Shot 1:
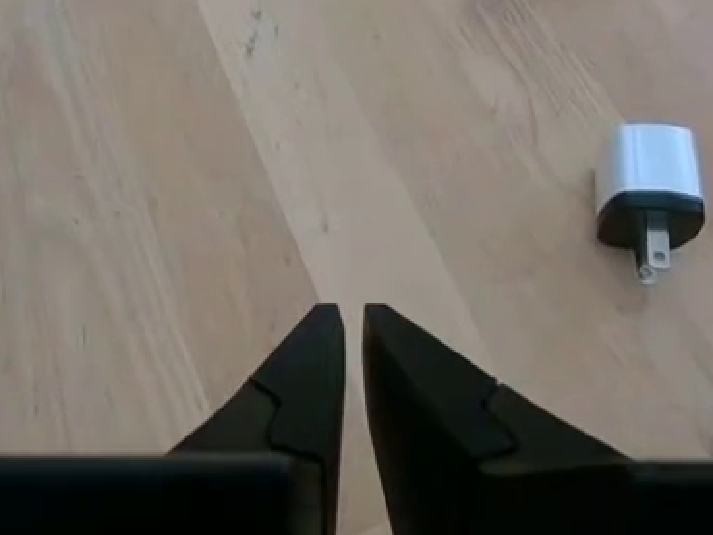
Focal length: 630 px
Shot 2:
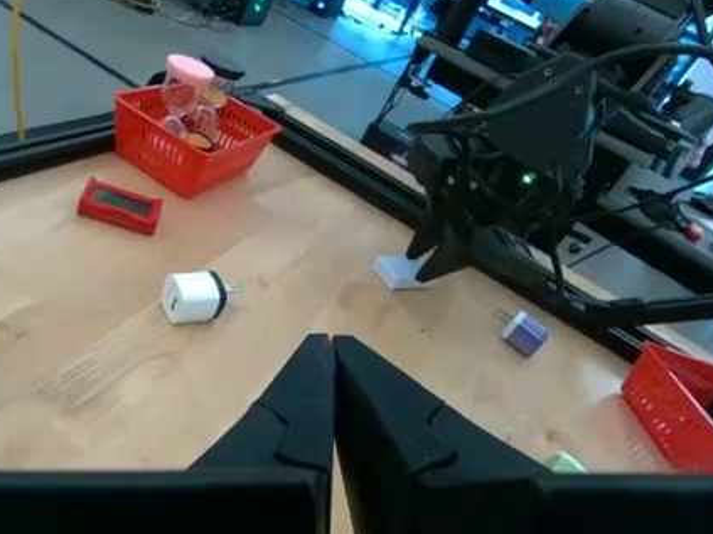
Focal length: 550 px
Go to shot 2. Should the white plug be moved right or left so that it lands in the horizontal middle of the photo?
right

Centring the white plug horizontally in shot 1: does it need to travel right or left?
left

